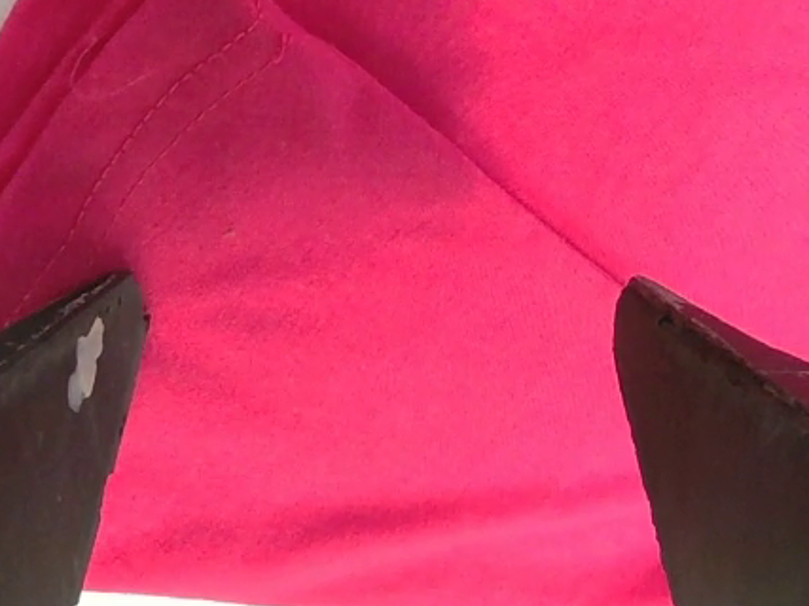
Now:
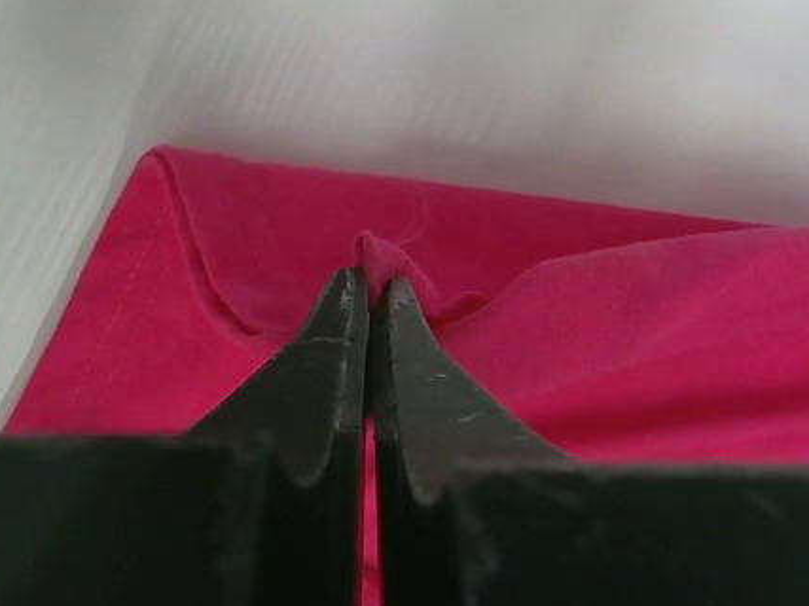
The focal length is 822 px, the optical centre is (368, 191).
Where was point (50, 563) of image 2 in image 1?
on the gripper
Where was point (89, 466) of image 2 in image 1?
on the gripper
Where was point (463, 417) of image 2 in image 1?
on the gripper
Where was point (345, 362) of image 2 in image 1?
on the gripper
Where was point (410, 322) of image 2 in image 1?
on the gripper
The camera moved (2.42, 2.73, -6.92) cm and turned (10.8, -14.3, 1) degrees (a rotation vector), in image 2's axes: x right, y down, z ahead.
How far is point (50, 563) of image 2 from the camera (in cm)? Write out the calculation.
Match in image 1: it moves with the camera, so can't triangulate
Depth ≈ 3.1 cm
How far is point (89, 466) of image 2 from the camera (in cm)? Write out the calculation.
Match in image 1: it moves with the camera, so can't triangulate
Depth ≈ 3.3 cm
